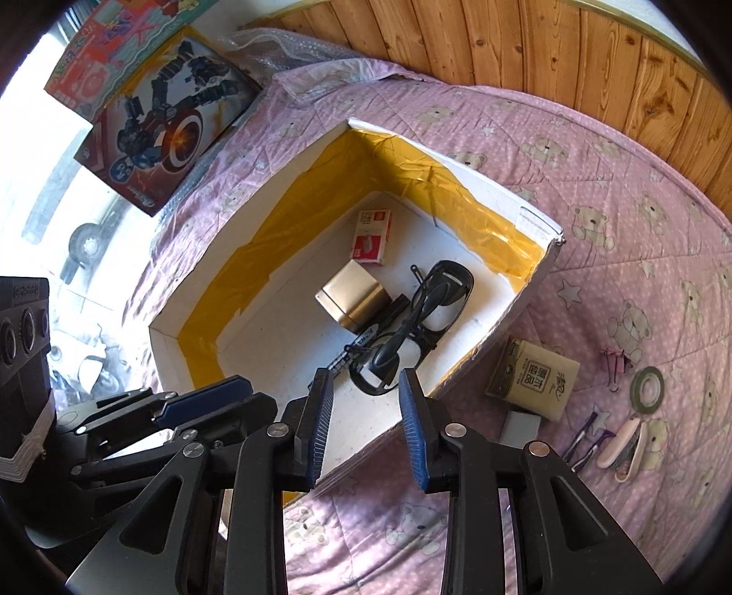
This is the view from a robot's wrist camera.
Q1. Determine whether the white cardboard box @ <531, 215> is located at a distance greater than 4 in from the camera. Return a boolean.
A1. True

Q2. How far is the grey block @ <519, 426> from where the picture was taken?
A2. 7.6 in.

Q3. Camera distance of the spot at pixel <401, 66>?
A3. 16.4 in.

